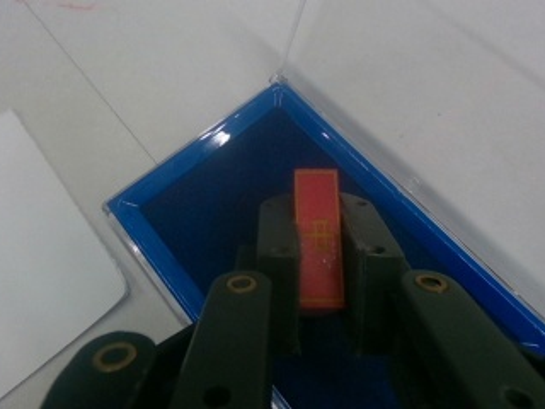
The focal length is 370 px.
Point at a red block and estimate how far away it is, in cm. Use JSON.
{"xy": [314, 181], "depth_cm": 9.5}
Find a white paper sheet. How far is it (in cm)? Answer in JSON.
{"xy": [21, 278], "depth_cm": 13.8}
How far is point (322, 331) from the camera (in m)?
0.12
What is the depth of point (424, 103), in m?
0.16
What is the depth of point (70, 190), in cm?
15.2
